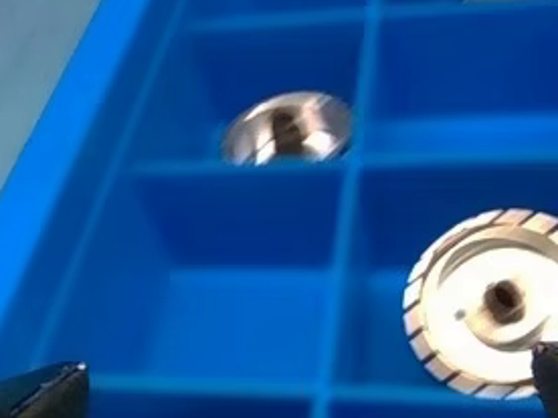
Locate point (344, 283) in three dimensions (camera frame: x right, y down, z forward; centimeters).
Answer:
(1.4, 1.6, 16.9)

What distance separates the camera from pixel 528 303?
0.557 feet

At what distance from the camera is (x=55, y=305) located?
0.154 m

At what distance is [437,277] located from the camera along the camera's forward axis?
176 mm

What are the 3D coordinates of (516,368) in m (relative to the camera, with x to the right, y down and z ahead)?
(0.048, 0.032, 0.161)

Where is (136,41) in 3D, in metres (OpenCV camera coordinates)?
(-0.035, -0.041, 0.199)

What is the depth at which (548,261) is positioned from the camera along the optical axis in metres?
0.174

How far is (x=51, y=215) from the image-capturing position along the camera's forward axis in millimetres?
157

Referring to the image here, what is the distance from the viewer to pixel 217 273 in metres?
0.208

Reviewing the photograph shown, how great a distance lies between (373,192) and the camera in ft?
0.617

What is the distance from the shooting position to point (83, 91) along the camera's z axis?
184mm

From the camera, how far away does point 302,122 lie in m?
0.211
